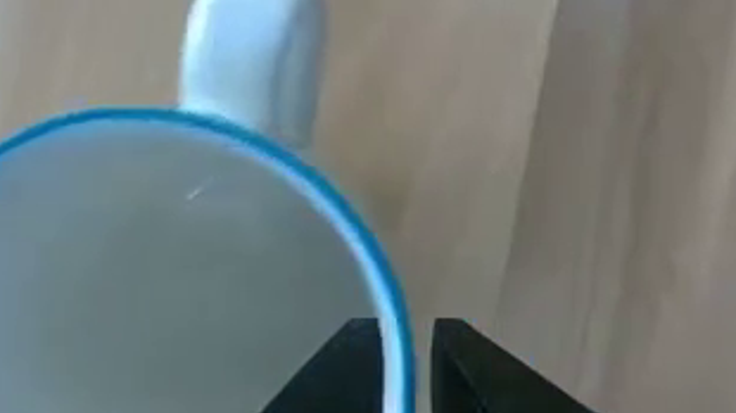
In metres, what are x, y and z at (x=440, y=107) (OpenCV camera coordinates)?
(0.020, -0.027, 0.215)

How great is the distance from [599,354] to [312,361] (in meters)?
0.20

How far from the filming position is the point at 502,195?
21.6cm

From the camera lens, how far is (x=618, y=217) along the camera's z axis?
0.26m

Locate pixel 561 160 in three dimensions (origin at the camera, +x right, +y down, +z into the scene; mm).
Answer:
(64, -15, 259)

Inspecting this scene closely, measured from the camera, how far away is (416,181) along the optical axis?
0.712ft

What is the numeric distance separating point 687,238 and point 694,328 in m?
0.03

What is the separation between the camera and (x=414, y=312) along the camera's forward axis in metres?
0.22

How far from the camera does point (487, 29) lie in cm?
21.3

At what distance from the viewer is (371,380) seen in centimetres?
8.3

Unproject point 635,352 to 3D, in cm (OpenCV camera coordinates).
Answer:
(9.0, 5.0, 26.3)

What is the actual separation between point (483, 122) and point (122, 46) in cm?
10.4

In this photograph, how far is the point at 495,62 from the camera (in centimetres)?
21.4

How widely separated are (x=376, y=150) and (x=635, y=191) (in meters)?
0.10

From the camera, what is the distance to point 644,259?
0.26m

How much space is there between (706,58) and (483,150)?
0.09 metres

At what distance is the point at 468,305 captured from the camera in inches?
8.62

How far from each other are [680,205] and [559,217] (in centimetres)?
4.0
